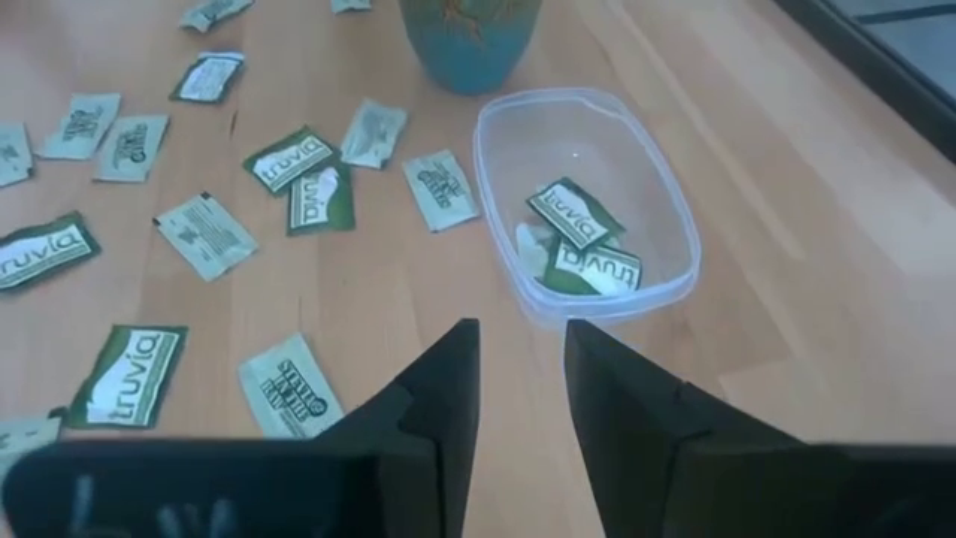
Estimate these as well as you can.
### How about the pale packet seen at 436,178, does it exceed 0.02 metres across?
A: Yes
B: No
A

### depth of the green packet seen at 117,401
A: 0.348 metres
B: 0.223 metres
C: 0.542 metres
B

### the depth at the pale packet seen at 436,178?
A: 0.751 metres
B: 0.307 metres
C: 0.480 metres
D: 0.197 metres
B

